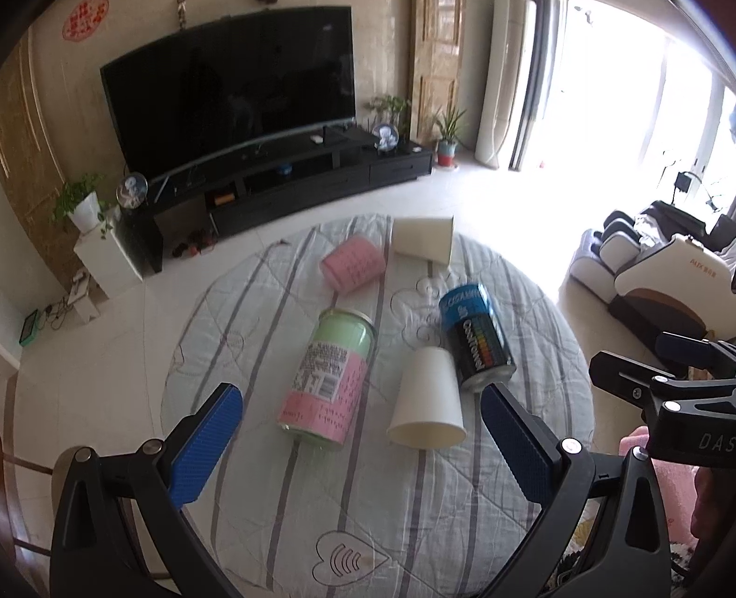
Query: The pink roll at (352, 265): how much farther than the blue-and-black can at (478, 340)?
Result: 0.078 metres behind.
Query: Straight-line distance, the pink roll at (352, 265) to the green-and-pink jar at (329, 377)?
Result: Just about 0.156 metres.
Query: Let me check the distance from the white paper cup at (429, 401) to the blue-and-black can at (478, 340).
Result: Just about 0.089 metres.
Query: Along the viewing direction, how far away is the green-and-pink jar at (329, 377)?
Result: Roughly 0.247 metres.
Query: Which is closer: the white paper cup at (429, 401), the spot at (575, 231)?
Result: The white paper cup at (429, 401) is closer.
